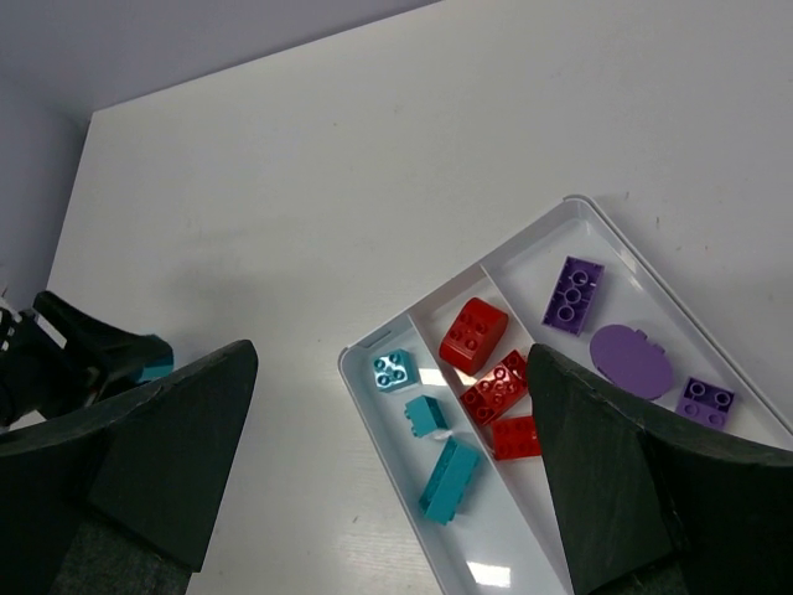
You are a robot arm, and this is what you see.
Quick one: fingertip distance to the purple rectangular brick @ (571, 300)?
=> 30.2 cm
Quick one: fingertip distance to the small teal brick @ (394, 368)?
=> 30.1 cm
